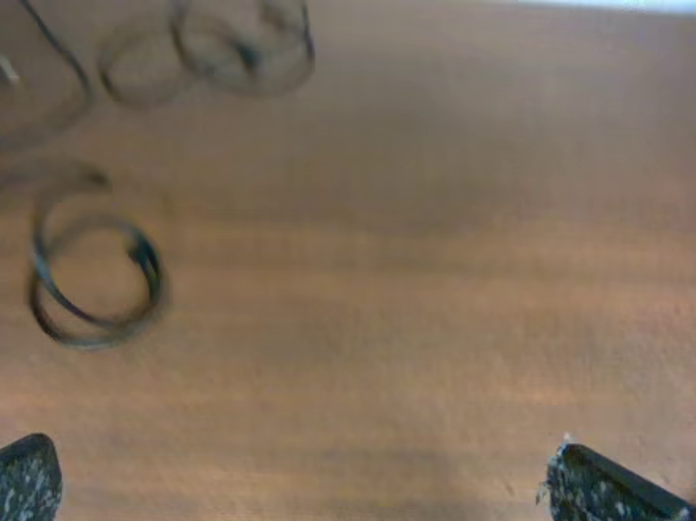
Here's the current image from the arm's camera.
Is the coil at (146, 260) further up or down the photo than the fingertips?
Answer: up
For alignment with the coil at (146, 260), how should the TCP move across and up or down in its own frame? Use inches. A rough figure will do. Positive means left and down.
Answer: [+6, +4]
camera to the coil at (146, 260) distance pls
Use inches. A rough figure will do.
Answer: 18
